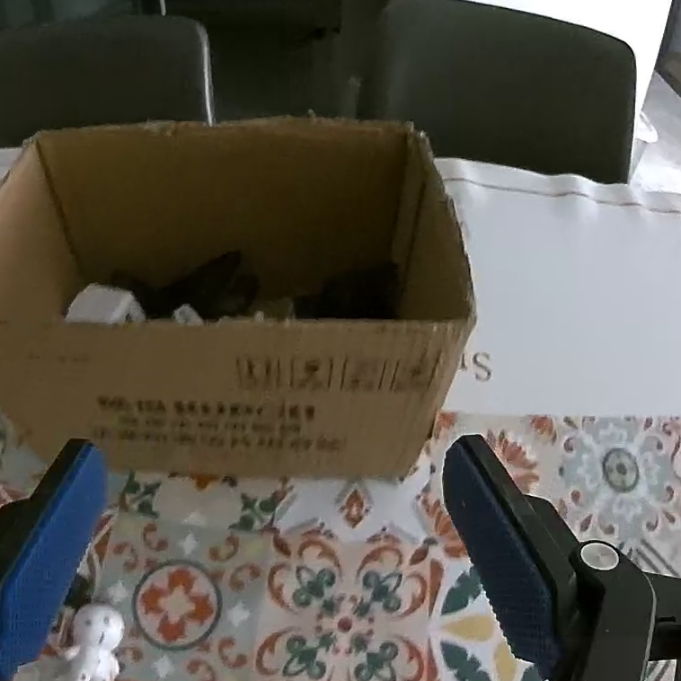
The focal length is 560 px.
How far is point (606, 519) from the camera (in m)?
0.282
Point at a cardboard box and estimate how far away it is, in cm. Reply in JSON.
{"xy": [316, 198], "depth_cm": 33.5}
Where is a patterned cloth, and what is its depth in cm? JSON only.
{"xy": [321, 672], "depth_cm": 23.9}
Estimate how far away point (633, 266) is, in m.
0.430
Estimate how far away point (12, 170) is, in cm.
28.4
